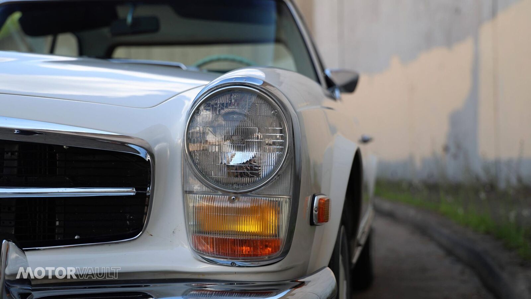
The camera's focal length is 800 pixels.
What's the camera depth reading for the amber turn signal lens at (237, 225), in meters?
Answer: 1.31 m.
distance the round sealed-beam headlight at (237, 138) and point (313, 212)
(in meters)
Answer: 0.18 m.
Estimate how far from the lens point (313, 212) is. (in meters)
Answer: 1.35 m.
